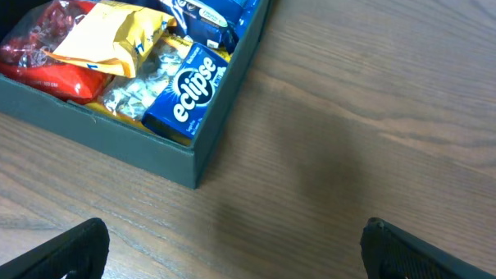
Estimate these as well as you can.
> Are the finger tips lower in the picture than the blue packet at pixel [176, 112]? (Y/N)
Y.
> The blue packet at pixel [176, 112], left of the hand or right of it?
That's left.
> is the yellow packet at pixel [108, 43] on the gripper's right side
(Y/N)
N
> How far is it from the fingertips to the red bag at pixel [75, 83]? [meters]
It's 0.161 meters.
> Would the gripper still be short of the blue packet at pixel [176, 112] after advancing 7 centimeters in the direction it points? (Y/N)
Y
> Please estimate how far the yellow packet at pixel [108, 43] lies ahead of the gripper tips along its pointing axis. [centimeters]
It's 11.5 centimeters.
